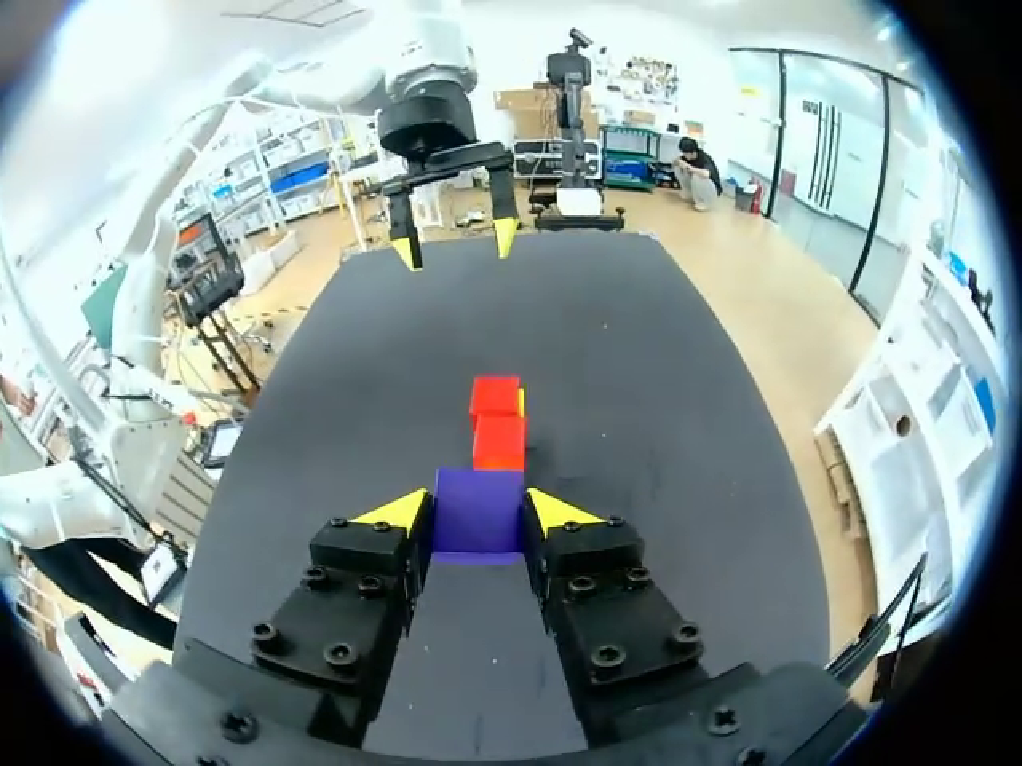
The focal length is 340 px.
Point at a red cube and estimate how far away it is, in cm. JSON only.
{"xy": [495, 391], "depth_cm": 22.1}
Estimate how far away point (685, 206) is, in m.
2.929
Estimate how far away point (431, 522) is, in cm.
9.7
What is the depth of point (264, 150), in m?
2.924
